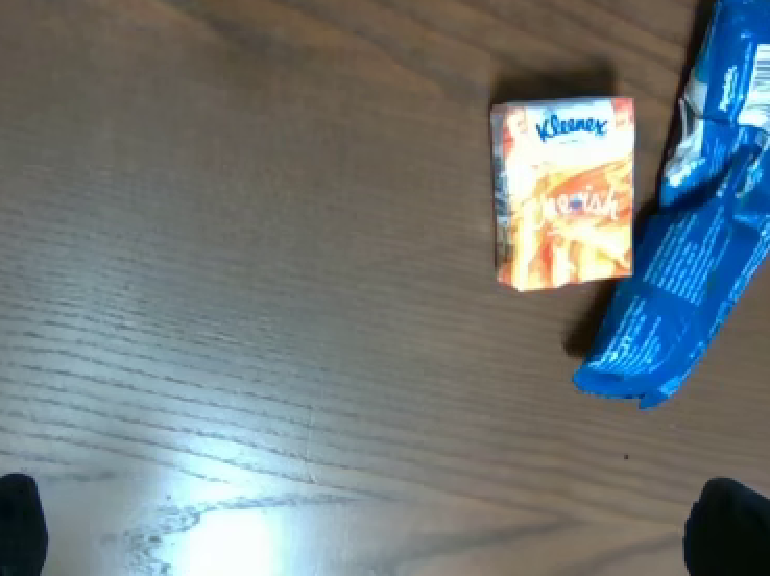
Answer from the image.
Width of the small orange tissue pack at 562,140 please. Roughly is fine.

approx. 2 inches

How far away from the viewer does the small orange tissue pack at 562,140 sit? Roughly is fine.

approx. 10 inches

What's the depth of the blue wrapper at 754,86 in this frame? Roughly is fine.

approx. 11 inches

